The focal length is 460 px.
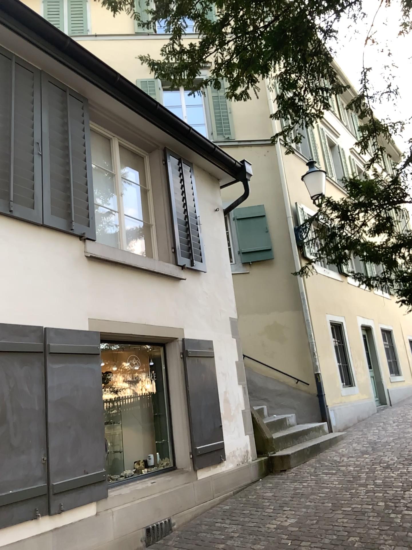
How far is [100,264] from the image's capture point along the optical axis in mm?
4633

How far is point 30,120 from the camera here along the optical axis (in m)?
4.24

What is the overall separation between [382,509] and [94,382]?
9.79ft

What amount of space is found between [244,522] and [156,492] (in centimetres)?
90

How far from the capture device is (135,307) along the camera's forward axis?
16.3 ft

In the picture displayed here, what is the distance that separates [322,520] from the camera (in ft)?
14.1

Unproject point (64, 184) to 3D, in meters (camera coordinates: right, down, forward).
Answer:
(-1.37, -0.85, 4.44)

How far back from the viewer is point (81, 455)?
3824mm

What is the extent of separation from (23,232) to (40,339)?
932 millimetres

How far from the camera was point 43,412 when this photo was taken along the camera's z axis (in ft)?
11.9

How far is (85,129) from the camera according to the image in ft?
16.1

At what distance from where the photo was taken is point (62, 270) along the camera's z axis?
4.20 meters

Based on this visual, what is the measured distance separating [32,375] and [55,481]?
826 mm

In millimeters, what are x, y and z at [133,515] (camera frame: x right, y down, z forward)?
(-668, 2190, 4172)

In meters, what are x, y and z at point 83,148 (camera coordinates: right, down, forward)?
(-1.28, -1.30, 4.79)

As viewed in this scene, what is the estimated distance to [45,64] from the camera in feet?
14.6
